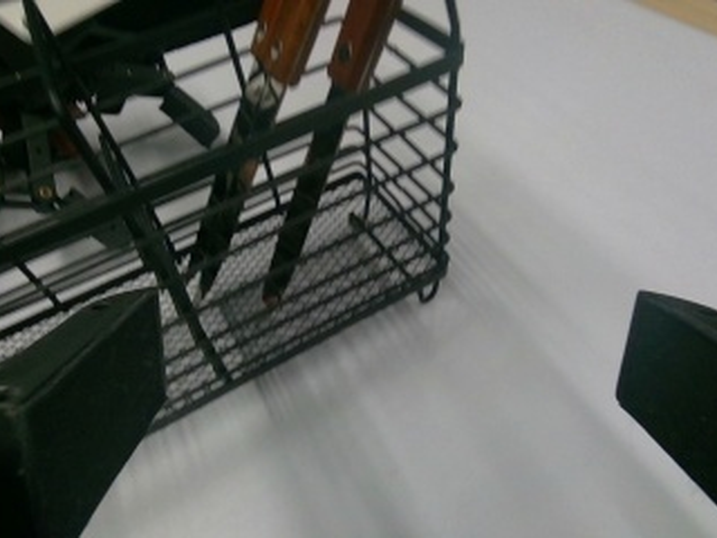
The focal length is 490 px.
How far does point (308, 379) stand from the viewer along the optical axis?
22.2 cm

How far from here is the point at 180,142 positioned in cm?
34.0

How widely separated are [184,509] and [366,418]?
81 mm

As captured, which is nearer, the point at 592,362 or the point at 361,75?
the point at 361,75

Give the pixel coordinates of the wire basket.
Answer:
(238, 211)

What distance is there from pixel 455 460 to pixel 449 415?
0.060 feet

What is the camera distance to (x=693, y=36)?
1.182 ft

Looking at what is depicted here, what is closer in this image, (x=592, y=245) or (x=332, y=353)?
(x=332, y=353)

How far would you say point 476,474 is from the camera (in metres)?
0.19

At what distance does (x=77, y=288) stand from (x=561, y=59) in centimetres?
35.8

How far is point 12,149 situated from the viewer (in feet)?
0.83

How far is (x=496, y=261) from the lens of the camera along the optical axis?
0.25 meters

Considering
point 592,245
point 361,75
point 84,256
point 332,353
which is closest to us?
point 361,75

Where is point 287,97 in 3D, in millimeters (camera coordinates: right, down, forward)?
(-54, -131, 369)

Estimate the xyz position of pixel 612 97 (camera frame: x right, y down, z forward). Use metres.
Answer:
(0.168, -0.113, 0.326)

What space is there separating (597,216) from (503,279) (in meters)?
0.07

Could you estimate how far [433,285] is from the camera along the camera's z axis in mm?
242

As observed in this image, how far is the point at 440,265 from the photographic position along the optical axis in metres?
0.22
